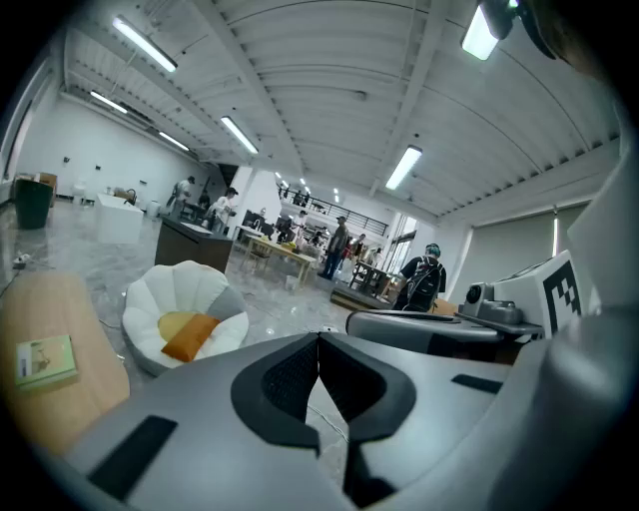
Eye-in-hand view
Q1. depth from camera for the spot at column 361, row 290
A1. 423.1 centimeters

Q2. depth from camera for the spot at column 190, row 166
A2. 393.2 centimeters

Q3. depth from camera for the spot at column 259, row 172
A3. 409.9 centimeters

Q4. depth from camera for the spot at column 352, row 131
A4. 192.5 centimeters

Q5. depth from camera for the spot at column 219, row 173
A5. 455.4 centimeters

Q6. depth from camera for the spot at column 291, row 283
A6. 293.0 centimeters

